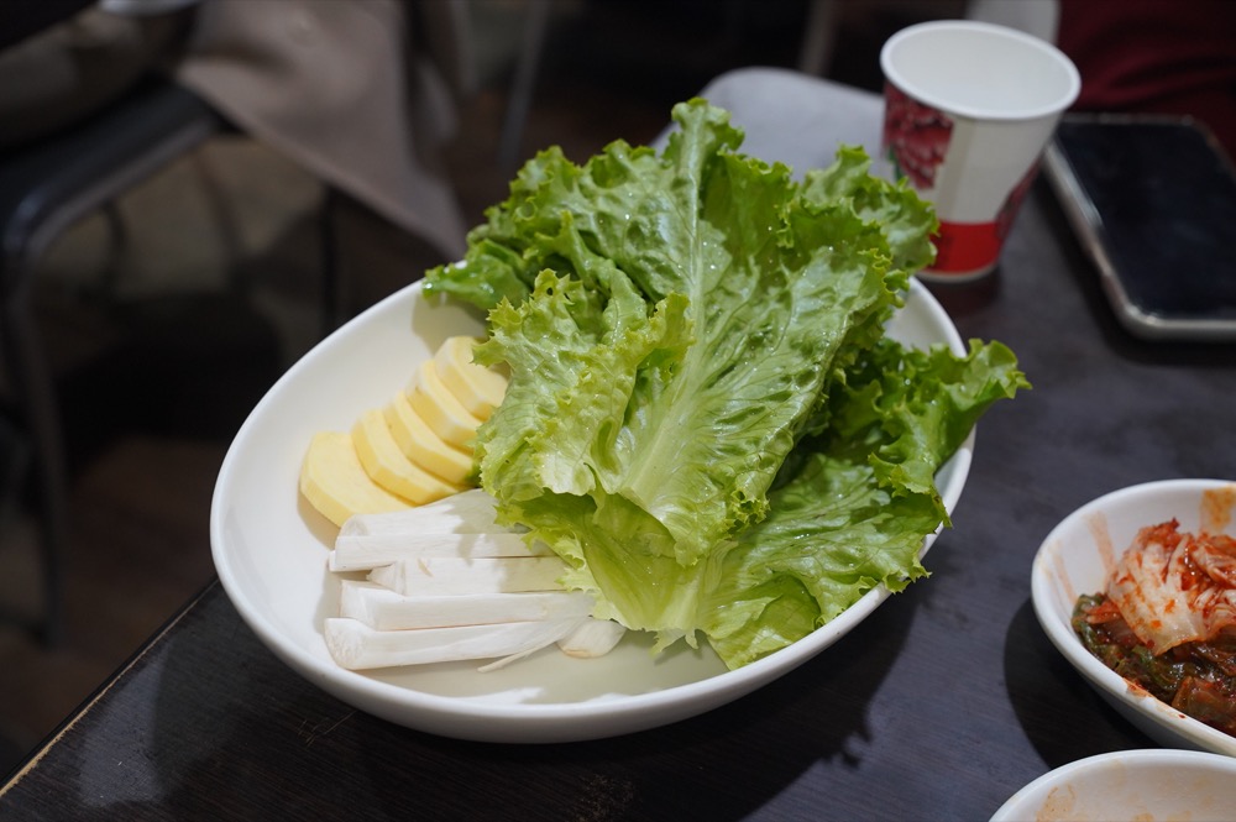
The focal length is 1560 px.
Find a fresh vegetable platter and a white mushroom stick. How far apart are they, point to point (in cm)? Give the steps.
Fresh vegetable platter: at (675, 361), depth ≈ 42.7 cm
White mushroom stick: at (436, 642), depth ≈ 40.2 cm
Difference across the image ≈ 9.6 cm
Depth difference = 42.7 - 40.2 = 2.5 cm
Distance = sqrt(difference across the image^2 + depth difference^2) = sqrt(9.6^2 + 2.5^2) = 9.9 cm
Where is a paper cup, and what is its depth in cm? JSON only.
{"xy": [972, 129], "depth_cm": 53.4}
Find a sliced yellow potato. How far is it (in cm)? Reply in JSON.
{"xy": [341, 481], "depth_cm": 43.8}
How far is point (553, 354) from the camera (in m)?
0.426
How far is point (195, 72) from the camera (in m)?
0.756
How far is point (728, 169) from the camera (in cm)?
46.4
